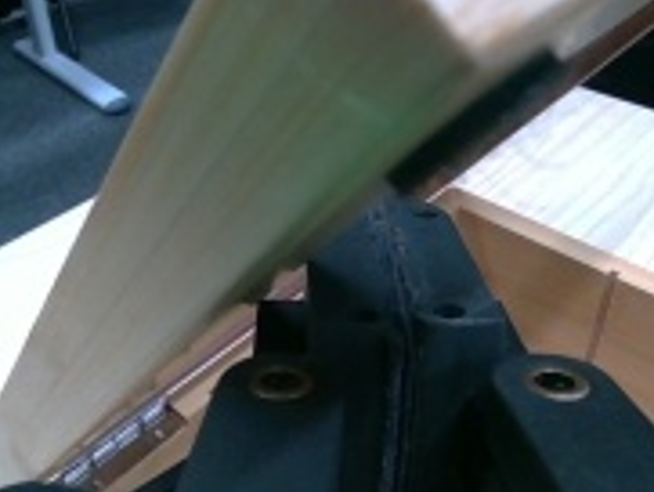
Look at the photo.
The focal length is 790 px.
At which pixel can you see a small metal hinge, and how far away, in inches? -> (135, 432), 9.8 inches
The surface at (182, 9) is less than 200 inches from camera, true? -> yes
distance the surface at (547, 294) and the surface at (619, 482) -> roughly 10.3 inches
